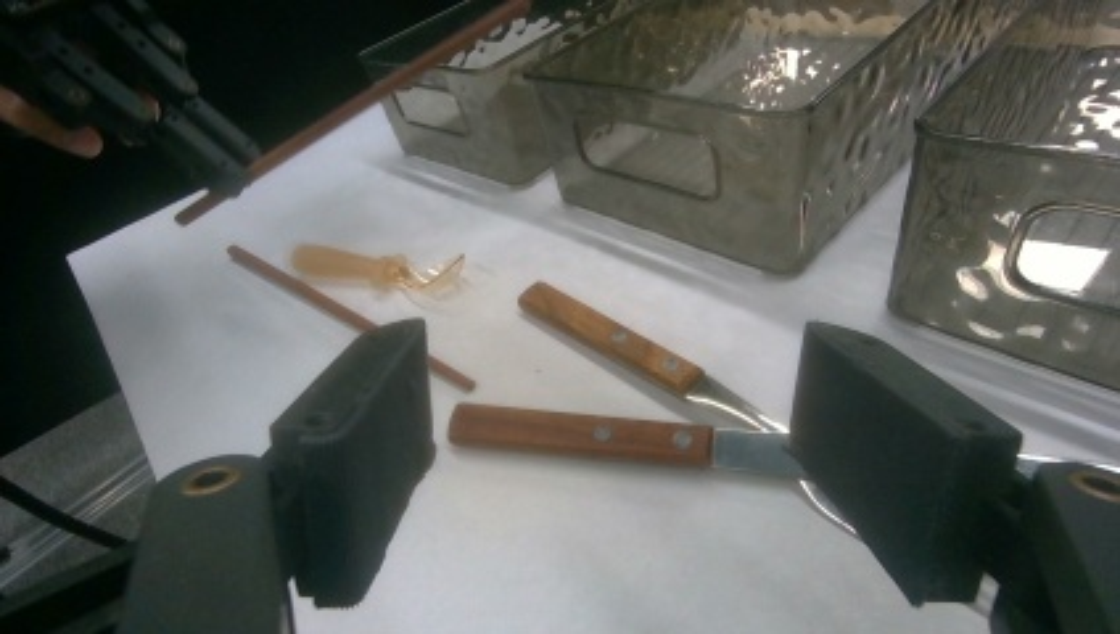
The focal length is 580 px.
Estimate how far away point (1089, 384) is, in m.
0.18
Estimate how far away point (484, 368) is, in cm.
25.3
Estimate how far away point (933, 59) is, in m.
0.26
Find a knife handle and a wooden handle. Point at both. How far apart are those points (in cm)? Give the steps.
Knife handle: at (659, 363), depth ≈ 21.7 cm
Wooden handle: at (487, 426), depth ≈ 21.4 cm
Difference in the image plane ≈ 6.8 cm
Depth difference = 21.7 - 21.4 = 0.3 cm
Total distance = sqrt(difference in the image plane^2 + depth difference^2) = sqrt(6.8^2 + 0.3^2) = 6.8 cm
